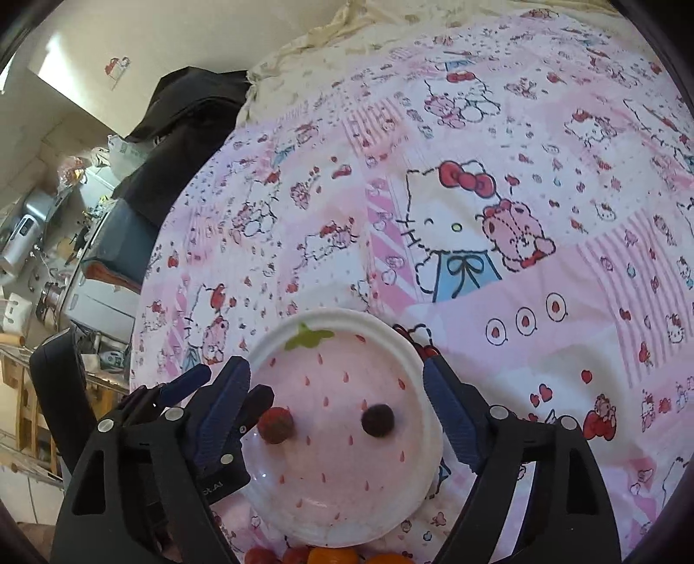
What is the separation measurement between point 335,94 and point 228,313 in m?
0.474

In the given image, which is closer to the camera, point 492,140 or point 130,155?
point 492,140

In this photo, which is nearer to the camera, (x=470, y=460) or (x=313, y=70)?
(x=470, y=460)

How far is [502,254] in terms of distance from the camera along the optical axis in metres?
0.159

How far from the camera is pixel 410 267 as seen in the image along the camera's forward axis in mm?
198

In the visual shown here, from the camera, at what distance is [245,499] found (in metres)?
0.196

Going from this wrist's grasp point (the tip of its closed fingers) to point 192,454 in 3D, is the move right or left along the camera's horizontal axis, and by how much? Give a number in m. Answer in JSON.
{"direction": "left", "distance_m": 0.042}

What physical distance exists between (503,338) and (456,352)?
0.033 metres

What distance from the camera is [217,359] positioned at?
0.272 m

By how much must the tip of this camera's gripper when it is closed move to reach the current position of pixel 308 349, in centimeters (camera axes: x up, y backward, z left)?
(-1.8, -10.7, 2.6)

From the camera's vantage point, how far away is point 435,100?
259 mm

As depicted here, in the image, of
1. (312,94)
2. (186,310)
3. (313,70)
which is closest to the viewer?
(186,310)

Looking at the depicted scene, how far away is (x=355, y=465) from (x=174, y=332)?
31.4 centimetres

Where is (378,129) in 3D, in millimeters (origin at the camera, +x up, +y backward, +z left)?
(204, -297, -54)

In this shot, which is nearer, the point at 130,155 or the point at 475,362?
the point at 475,362

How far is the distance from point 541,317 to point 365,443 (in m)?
0.154

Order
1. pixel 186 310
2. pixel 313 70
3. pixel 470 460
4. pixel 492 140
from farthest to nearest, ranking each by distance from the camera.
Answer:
pixel 313 70
pixel 186 310
pixel 492 140
pixel 470 460

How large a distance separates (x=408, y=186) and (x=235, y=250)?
0.247 m

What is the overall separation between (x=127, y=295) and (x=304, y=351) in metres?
2.680

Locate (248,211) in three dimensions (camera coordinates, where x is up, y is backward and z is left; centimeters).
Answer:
(12.0, -38.8, 13.6)

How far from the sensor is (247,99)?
810mm

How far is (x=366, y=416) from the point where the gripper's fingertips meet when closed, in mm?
74

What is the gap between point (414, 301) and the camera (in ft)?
0.591

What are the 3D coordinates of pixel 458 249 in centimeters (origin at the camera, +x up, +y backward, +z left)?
(2.9, -18.3, -9.1)

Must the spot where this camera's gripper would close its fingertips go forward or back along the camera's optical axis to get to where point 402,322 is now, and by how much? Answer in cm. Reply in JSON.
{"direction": "forward", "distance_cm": 4.9}

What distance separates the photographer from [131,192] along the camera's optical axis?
1.553 feet

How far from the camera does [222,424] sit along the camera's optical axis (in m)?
0.077
